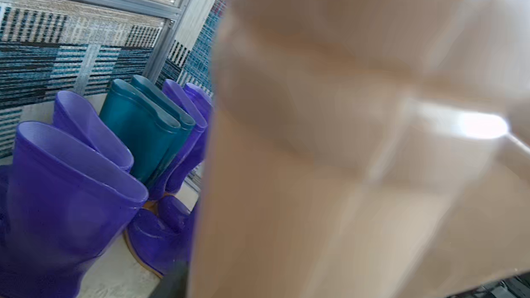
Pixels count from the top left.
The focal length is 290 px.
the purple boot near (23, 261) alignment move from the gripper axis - left by 32 centimeters, down by 25 centimeters
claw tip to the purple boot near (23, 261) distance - 45 centimeters
